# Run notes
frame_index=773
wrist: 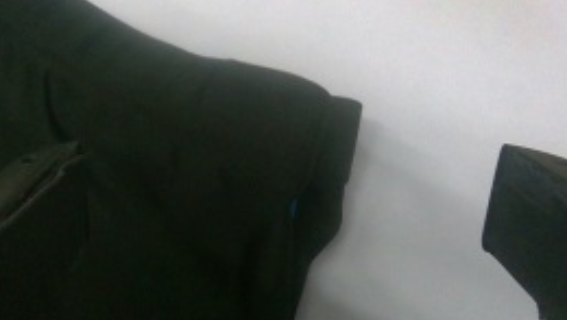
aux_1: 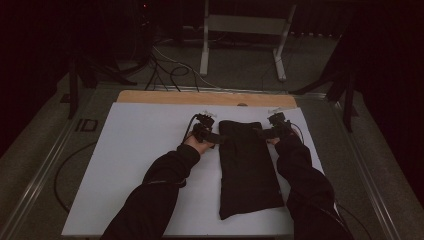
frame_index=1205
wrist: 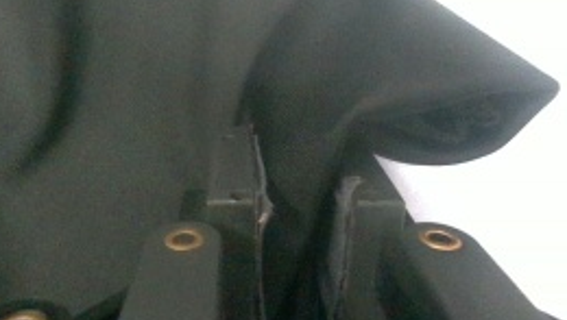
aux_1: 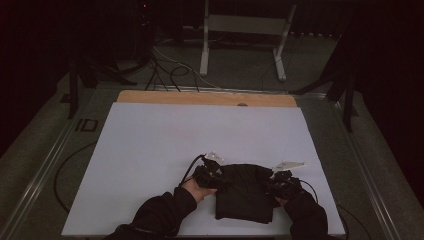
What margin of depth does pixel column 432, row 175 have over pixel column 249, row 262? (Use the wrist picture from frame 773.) Around 44 millimeters, I think.
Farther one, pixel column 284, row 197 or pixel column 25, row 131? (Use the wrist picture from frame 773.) Pixel column 25, row 131 lies farther out.
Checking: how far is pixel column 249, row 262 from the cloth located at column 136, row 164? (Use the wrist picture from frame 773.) Around 45 millimeters, point to point.
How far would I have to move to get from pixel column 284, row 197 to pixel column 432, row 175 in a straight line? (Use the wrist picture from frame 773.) approx 63 millimeters
